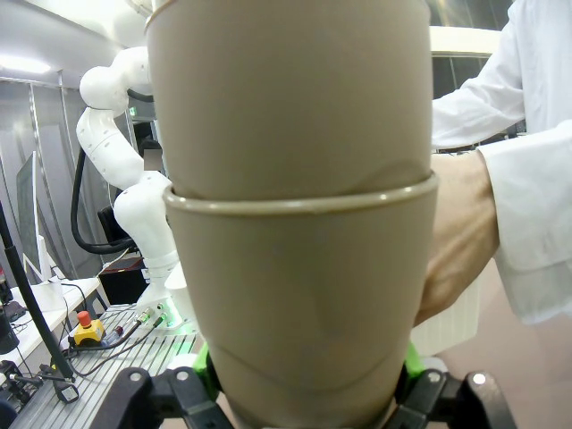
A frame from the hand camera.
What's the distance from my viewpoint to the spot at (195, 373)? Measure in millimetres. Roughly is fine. 92 mm
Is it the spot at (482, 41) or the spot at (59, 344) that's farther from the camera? The spot at (482, 41)
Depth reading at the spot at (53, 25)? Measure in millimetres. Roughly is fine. 1954 mm
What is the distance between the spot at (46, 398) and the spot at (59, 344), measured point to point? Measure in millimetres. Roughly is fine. 213 mm
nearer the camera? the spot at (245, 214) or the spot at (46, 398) The spot at (245, 214)
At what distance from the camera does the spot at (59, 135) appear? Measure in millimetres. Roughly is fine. 3167 mm
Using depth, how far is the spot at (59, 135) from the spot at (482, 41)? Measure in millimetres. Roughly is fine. 7574 mm
